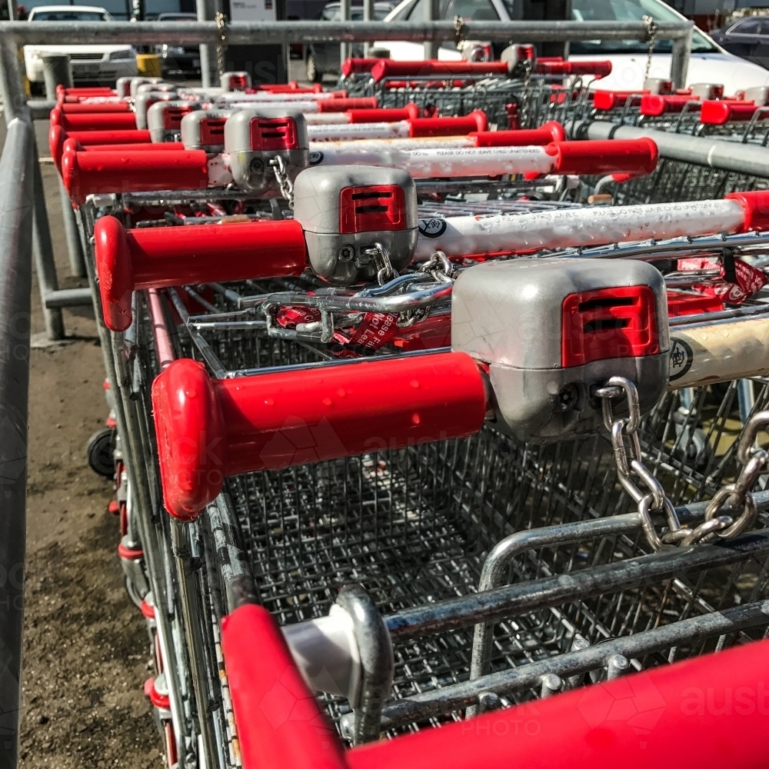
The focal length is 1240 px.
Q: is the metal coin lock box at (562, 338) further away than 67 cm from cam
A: No
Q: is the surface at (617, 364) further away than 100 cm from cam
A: No
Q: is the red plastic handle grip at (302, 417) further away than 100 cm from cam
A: No
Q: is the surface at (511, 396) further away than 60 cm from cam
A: No
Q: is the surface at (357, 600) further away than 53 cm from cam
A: No
